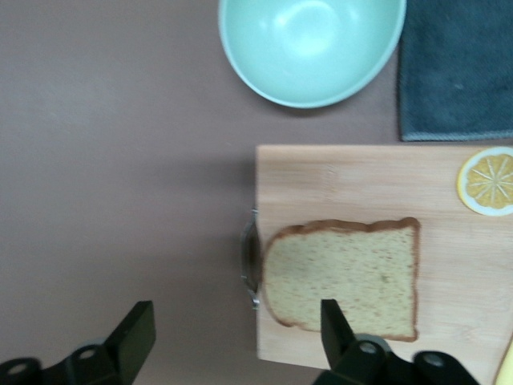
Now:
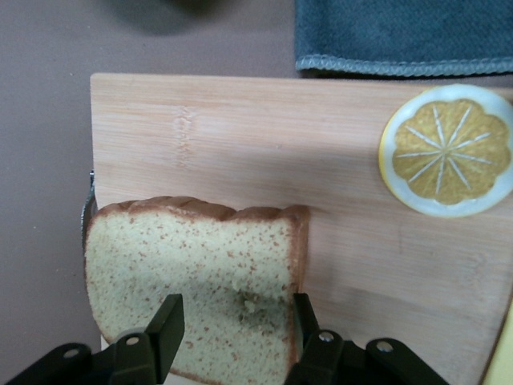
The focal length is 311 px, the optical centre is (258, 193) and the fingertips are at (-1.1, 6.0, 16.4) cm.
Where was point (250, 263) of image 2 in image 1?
[387, 255]
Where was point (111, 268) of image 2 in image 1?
[285, 271]
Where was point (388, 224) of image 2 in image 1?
[463, 223]
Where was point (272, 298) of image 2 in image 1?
[402, 274]
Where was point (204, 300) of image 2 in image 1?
[356, 281]
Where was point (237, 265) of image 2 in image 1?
[379, 257]
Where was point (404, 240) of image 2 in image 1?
[473, 230]
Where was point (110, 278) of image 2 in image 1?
[284, 278]
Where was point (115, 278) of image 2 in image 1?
[288, 278]
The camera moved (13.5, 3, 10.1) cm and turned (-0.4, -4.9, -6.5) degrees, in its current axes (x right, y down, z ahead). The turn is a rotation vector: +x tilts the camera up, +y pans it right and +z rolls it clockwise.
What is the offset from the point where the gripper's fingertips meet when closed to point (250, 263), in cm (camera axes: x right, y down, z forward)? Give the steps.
Match in image 1: (387, 255)
Lens distortion: small
Corrected for the turn = (387, 255) rotated by (0.4, 4.9, 6.5) degrees = (411, 271)
Shift in x = 411 - 250 = 161 px
Pixels from centre = 411 - 258 = 153 px
Depth = (focal length * move right - pixels from centre * move ahead) / shift = (311 * 13.5 - 153 * 10.1) / 161 = (4198.5 - 1545.3) / 161 = 2653.2 / 161 = 16.5 cm
Right of the camera = (x - centre x) * depth / focal length = (250 - 258) * 16.5 / 311 = -0.4 cm
Down from the camera = (y - centre y) * depth / focal length = (263 - 193) * 16.5 / 311 = 3.7 cm
Offset = (right, down, depth) - fingertips = (-0.4, 3.7, 16.5) - (-1.1, 6.0, 16.4) = (0.7, -2.3, 0.1) cm
Between the fingers? no
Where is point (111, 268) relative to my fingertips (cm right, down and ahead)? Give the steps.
Match in image 1: (285, 271)
Lens distortion: small
Corrected for the turn = (285, 271) rotated by (0.4, 4.9, 6.5) degrees = (303, 274)
Shift in x = 303 - 111 = 192 px
Pixels from centre = 303 - 258 = 45 px
Depth = (focal length * move right - pixels from centre * move ahead) / shift = (311 * 13.5 - 45 * 10.1) / 192 = (4198.5 - 454.5) / 192 = 3744 / 192 = 19.5 cm
Right of the camera = (x - centre x) * depth / focal length = (111 - 258) * 19.5 / 311 = -9.2 cm
Down from the camera = (y - centre y) * depth / focal length = (268 - 193) * 19.5 / 311 = 4.7 cm
Offset = (right, down, depth) - fingertips = (-9.2, 4.7, 19.5) - (-1.1, 6.0, 16.4) = (-8.1, -1.3, 3.1) cm
Between the fingers? no
